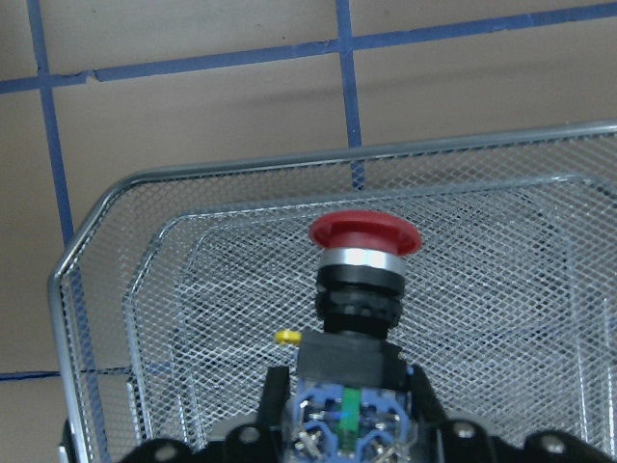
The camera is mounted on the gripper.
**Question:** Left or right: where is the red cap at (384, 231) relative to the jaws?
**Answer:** Right.

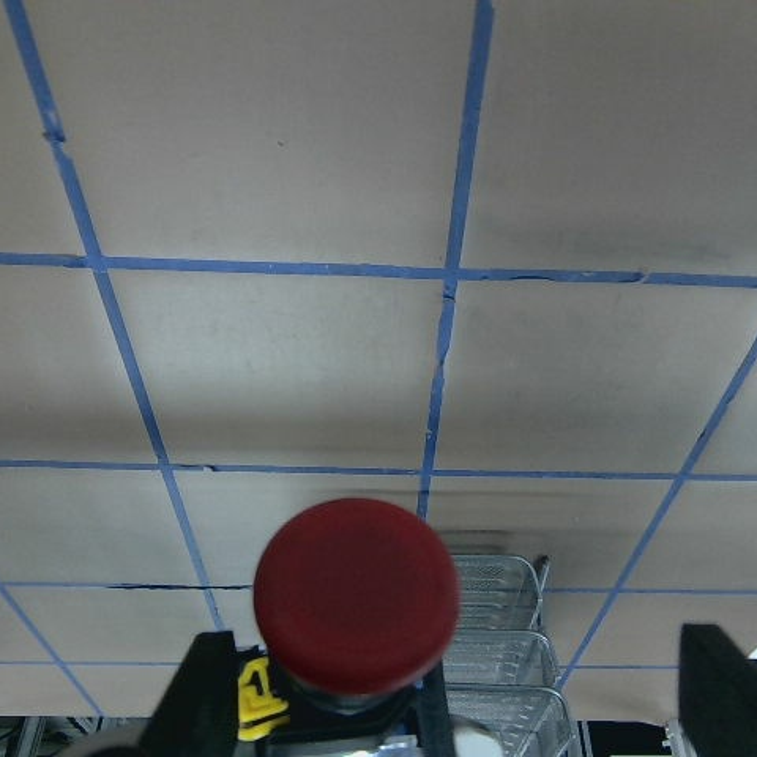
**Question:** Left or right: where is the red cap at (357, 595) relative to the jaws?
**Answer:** Left.

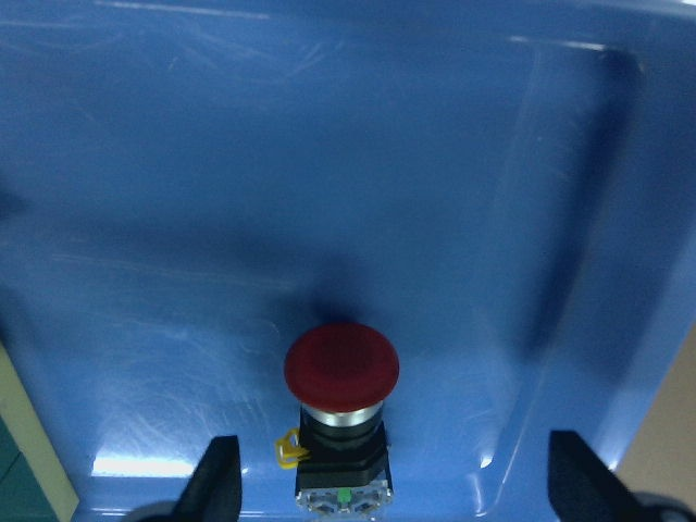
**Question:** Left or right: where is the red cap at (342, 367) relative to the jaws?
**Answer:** Left.

